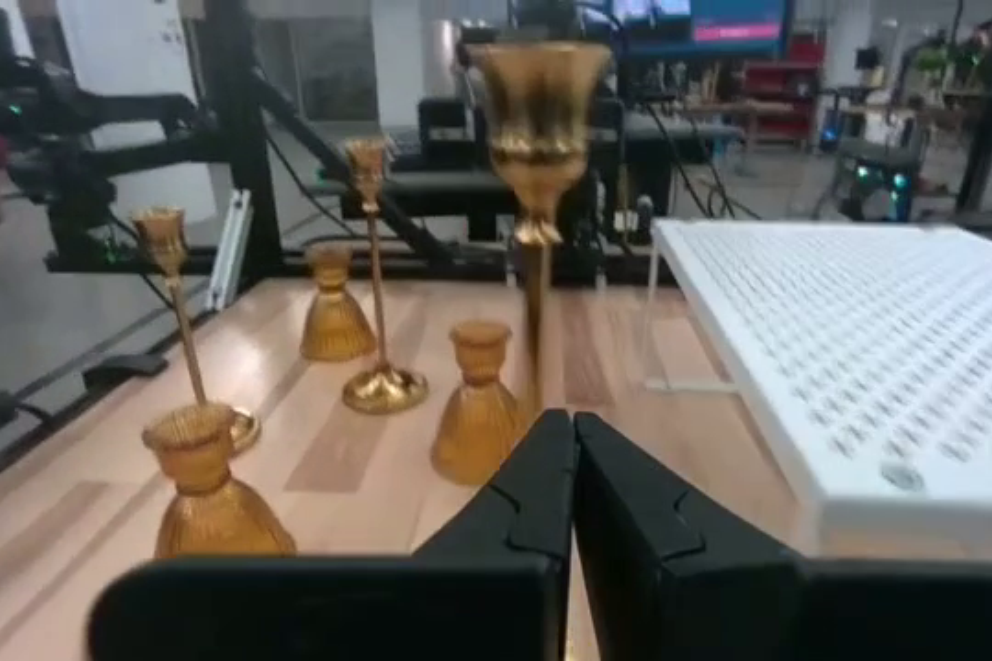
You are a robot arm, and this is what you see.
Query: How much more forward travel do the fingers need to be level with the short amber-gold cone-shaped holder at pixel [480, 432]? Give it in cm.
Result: about 23 cm
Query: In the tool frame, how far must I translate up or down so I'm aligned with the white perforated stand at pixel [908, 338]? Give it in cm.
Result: 3 cm down
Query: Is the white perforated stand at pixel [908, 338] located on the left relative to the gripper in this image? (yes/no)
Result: no
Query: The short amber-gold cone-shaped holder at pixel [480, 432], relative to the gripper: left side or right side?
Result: left
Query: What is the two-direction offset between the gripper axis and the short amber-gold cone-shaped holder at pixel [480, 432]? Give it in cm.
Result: 3 cm to the left, 13 cm down
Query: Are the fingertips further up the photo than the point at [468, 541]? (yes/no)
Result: yes
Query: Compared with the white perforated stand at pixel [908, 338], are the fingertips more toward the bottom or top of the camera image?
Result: bottom
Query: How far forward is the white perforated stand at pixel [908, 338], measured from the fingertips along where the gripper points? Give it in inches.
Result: about 5 in
